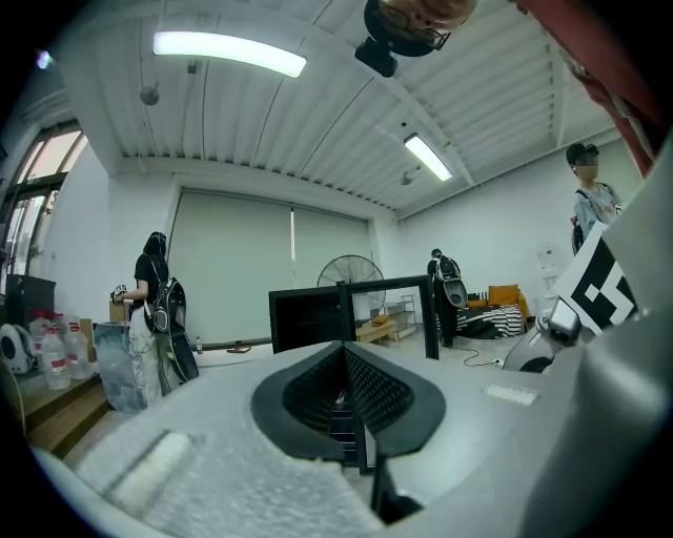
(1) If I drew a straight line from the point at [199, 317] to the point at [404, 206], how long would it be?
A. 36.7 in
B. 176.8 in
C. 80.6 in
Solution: B. 176.8 in
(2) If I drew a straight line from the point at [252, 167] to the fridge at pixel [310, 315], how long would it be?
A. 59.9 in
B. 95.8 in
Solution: B. 95.8 in
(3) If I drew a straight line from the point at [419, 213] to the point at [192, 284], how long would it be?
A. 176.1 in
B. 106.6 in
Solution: A. 176.1 in
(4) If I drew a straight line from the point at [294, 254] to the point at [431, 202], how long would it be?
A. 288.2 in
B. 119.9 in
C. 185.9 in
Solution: B. 119.9 in
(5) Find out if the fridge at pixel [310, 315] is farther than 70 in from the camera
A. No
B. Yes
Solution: A. No
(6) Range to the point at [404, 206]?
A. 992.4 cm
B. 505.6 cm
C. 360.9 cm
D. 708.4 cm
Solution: C. 360.9 cm
